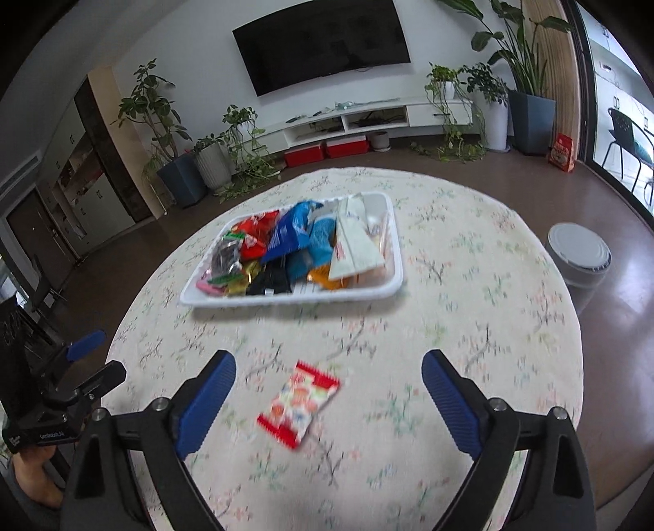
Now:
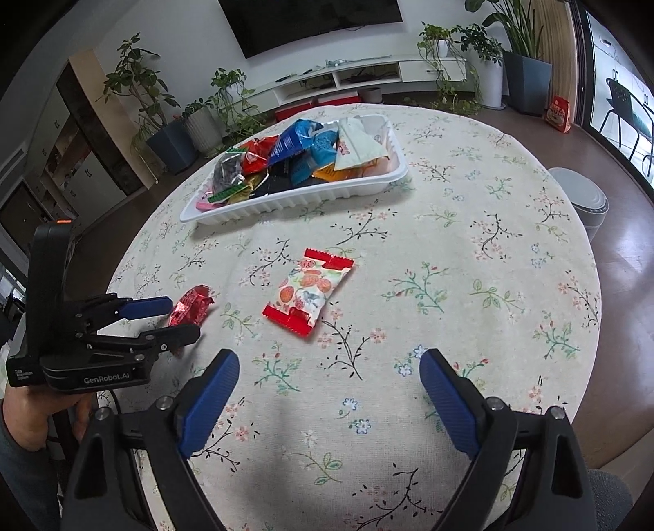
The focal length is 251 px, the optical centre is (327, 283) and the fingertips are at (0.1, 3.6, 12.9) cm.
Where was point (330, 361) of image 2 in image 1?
[313, 470]
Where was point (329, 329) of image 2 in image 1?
[314, 443]
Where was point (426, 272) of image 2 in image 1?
[407, 396]
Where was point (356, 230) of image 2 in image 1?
[347, 343]
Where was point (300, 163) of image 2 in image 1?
[297, 256]
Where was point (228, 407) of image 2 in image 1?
[227, 492]
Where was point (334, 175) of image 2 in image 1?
[329, 282]
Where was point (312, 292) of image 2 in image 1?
[300, 412]
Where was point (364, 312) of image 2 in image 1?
[345, 431]
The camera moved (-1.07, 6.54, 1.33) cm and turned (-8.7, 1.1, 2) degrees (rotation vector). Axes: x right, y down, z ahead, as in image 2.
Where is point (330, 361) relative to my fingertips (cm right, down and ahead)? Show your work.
In image 1: (313, 470)
Lens distortion: too large to triangulate
Depth by eye ≈ 15.2 cm
Right of the camera ≈ 0.2 cm
Down from the camera ≈ 4.9 cm
Offset = (right, down, depth) - fingertips = (0.2, 4.9, 15.2) - (0.1, 3.6, 12.9) = (0.1, 1.3, 2.3) cm
Between the fingers? no
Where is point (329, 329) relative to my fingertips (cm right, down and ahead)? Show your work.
In image 1: (314, 443)
Lens distortion: too large to triangulate
Depth by eye ≈ 16.6 cm
Right of the camera = (x - centre x) × depth / focal length = (329 - 327) × 16.6 / 251 = 0.1 cm
Down from the camera = (y - centre y) × depth / focal length = (329 - 283) × 16.6 / 251 = 3.0 cm
Offset = (right, down, depth) - fingertips = (0.1, 3.0, 16.6) - (0.1, 3.6, 12.9) = (0.0, -0.6, 3.7) cm
Between the fingers? no
